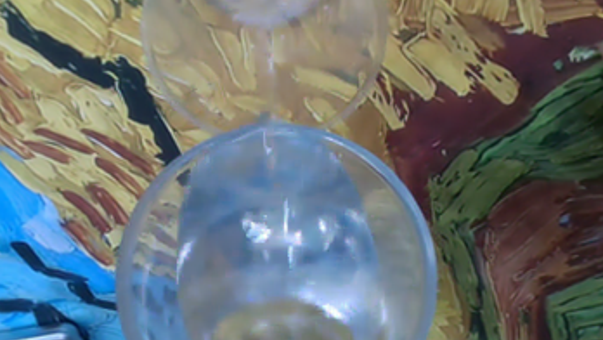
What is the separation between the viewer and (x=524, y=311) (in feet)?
1.482

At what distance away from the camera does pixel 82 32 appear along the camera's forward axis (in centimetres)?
33.2

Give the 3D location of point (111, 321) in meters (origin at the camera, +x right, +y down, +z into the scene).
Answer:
(-0.107, 0.086, 0.437)

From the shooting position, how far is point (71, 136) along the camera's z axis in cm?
36.1

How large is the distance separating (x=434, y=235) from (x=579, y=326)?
123 mm

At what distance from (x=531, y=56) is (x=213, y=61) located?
0.140 metres

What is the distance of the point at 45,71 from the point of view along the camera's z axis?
13.46 inches

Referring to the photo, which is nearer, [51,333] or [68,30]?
[68,30]

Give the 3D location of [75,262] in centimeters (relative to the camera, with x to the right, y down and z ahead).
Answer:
(-11.7, 4.8, 40.3)

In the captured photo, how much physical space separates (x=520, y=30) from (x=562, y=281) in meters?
0.162

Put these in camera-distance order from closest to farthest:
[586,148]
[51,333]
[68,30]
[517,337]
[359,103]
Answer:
1. [68,30]
2. [359,103]
3. [586,148]
4. [51,333]
5. [517,337]

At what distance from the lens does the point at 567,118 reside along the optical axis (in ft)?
1.214

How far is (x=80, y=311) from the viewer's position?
43.0cm

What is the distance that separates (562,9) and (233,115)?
15.0 cm

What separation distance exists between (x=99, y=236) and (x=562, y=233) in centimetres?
24.2

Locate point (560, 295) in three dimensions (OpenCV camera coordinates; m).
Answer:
(0.148, 0.072, 0.446)

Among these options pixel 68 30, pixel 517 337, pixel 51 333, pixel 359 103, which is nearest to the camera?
pixel 68 30

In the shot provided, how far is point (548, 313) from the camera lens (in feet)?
1.491

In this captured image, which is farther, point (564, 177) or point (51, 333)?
point (51, 333)

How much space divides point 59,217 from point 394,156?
16.8 cm

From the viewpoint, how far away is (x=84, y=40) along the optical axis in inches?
13.15

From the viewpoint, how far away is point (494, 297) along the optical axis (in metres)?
0.443

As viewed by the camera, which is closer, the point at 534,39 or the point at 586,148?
the point at 534,39
